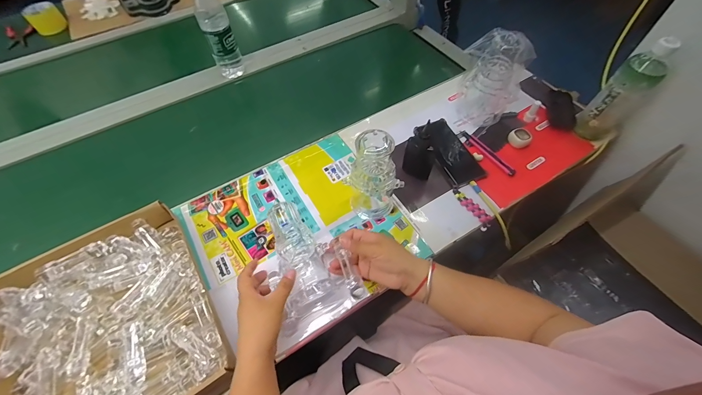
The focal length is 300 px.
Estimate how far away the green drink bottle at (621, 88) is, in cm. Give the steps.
Edges: (675, 37), (581, 137)
Real span ≈ 25.9 cm
Span in pixels = √((675 − 581)² + (137 − 37)²) = 137 px
Depth = focal length × real span / span in pixels = 300 × 25.9 / 137 = 56.7 cm
